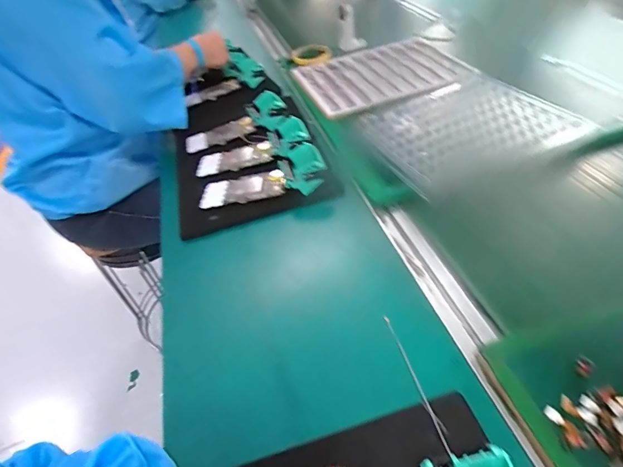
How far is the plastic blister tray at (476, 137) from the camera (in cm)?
62.3
